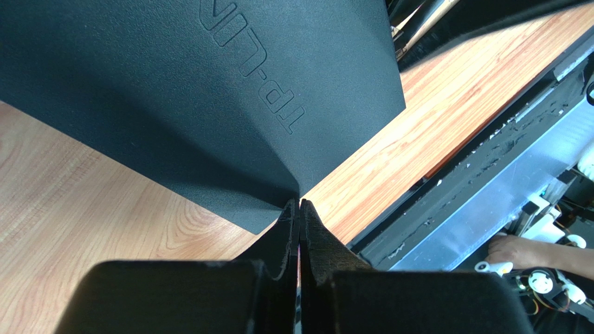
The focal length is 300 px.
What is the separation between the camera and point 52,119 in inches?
2.86

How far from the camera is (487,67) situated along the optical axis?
22.2cm

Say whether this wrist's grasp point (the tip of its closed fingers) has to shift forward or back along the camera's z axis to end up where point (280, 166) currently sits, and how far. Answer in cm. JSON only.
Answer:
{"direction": "back", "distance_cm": 2.1}

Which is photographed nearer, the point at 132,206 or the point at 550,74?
the point at 132,206

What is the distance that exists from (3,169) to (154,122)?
57 mm

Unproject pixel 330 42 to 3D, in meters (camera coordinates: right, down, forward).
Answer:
(0.010, -0.043, 0.102)

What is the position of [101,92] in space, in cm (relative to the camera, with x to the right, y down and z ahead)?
(-5.0, -1.9, 7.5)

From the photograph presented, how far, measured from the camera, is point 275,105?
4.20 inches

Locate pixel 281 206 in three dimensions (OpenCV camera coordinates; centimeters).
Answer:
(-0.9, 1.8, 14.8)

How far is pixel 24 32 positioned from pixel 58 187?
69mm

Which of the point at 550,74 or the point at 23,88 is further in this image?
the point at 550,74

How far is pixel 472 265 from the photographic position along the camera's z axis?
78.1cm

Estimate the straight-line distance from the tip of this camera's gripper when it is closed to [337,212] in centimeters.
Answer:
9.8

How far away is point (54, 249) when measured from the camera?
0.125m

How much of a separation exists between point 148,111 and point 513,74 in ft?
0.937

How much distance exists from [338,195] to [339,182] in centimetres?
1.5

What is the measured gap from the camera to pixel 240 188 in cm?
12.4

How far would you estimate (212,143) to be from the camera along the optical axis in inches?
4.04

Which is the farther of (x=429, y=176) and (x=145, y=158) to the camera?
(x=429, y=176)

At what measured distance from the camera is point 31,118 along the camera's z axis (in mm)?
92

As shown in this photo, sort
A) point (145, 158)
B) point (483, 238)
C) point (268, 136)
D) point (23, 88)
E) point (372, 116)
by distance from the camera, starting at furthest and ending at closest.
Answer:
point (483, 238)
point (372, 116)
point (268, 136)
point (145, 158)
point (23, 88)

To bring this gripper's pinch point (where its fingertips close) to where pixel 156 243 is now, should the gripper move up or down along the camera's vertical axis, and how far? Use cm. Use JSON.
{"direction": "down", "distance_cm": 1.9}

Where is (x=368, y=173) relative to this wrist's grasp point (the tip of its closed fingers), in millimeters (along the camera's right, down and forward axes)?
(52, -16, 79)

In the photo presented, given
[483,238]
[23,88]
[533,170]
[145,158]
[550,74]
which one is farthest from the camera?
[483,238]

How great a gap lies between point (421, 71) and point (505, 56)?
0.096 meters

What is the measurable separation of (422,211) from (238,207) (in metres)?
0.266

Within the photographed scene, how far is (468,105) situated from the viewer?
24.4 cm
